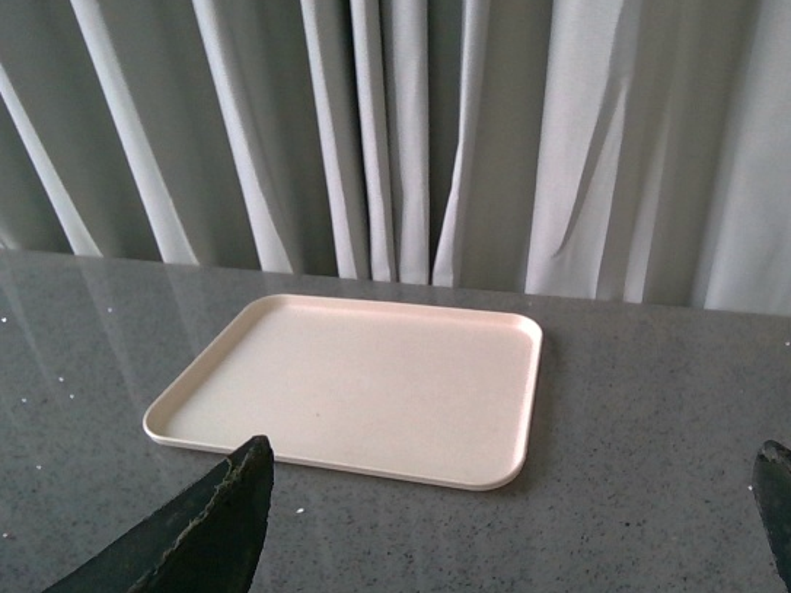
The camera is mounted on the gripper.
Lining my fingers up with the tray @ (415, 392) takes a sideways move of 5.3 centimetres to the left.
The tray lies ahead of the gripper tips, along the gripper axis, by 32.8 centimetres.
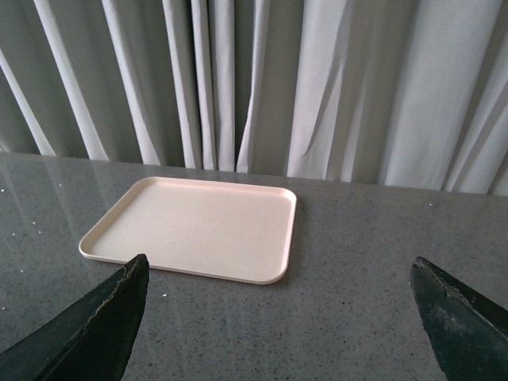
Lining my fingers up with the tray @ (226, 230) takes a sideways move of 5.3 centimetres to the left.
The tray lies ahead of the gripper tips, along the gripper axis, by 32.7 centimetres.
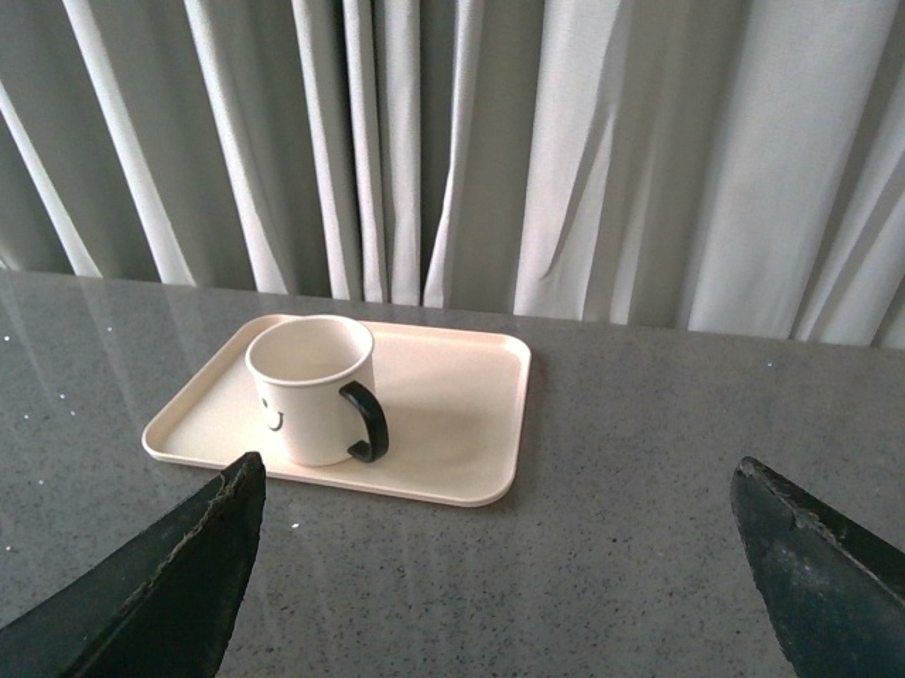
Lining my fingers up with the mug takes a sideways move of 12.9 centimetres to the left.
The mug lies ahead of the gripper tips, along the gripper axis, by 32.3 centimetres.
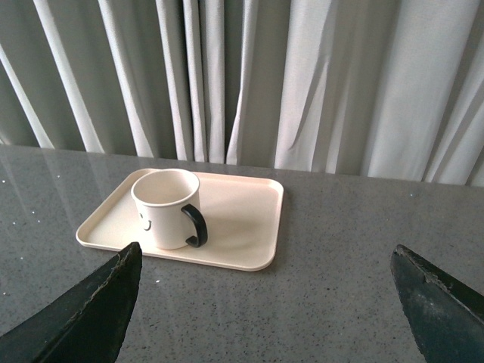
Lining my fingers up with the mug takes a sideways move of 12.9 centimetres to the left.
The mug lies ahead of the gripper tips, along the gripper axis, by 32.2 centimetres.
